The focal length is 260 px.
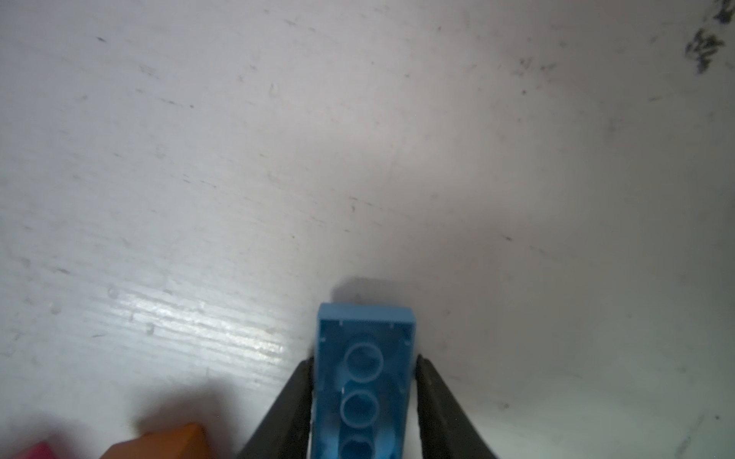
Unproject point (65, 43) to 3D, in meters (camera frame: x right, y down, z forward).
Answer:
(-0.090, -0.051, 0.077)

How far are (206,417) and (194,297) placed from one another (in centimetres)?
4.5

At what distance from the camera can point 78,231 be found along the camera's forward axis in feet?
0.276

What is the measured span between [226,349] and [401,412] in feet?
0.216

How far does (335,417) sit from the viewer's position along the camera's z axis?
0.286ft

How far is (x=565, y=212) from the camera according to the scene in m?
0.094

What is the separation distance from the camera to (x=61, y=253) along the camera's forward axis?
0.278 ft

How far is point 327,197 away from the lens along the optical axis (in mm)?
88

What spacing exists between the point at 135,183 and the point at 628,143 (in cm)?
16.8

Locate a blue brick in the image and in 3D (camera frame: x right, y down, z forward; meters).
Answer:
[364, 397], at (0.000, 0.053, 0.086)

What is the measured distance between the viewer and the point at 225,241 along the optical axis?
0.088 meters

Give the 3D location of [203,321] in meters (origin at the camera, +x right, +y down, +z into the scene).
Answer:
(-0.057, 0.031, 0.092)

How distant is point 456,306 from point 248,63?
0.343ft

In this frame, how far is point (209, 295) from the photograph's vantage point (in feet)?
0.296

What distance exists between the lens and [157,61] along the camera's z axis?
0.258 feet
